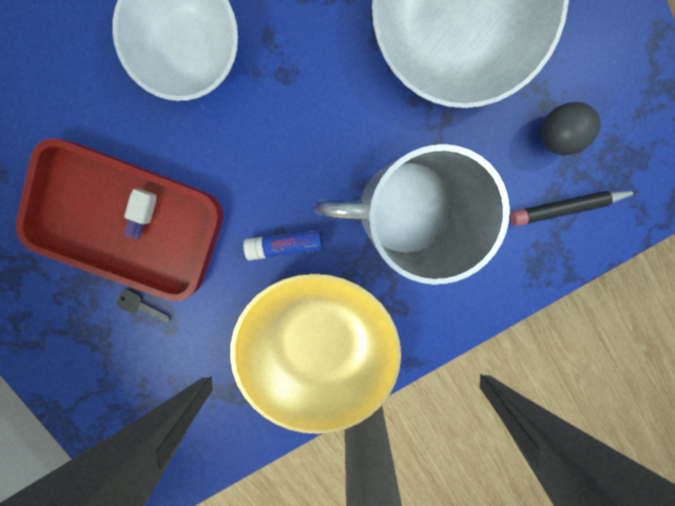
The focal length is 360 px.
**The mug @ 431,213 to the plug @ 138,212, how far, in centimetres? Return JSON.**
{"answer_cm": 24.7}

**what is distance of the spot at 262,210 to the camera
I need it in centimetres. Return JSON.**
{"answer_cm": 31.2}

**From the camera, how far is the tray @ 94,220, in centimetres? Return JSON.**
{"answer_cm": 31.1}

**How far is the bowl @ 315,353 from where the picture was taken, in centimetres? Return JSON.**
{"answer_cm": 33.0}

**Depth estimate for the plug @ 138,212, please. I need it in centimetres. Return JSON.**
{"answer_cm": 29.5}

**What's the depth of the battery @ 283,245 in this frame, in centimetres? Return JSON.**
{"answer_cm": 29.8}

